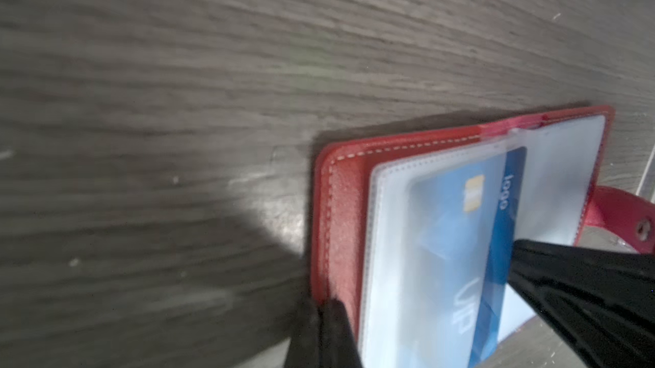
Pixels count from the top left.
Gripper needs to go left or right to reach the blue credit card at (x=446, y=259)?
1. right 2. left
1. right
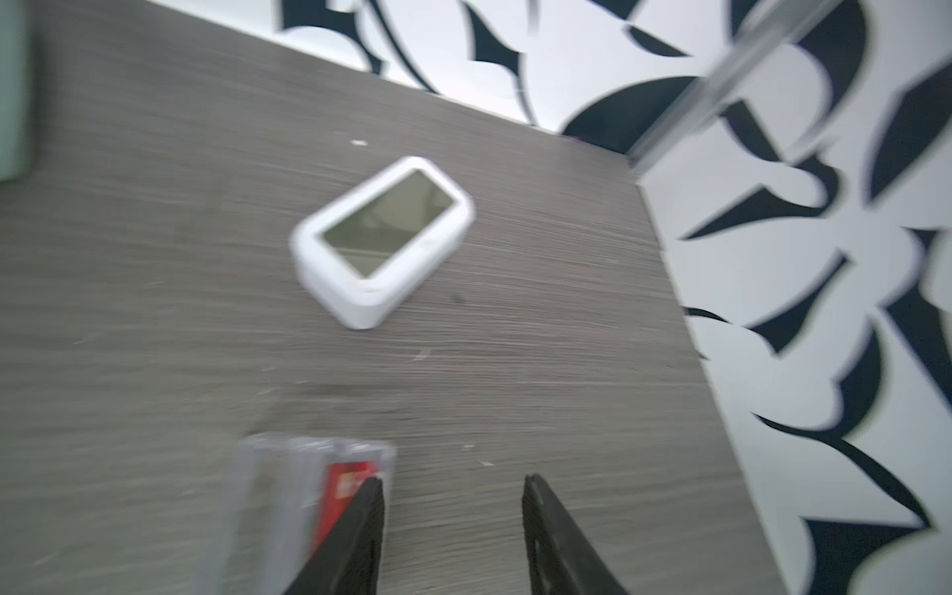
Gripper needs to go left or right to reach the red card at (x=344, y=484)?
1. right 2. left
2. left
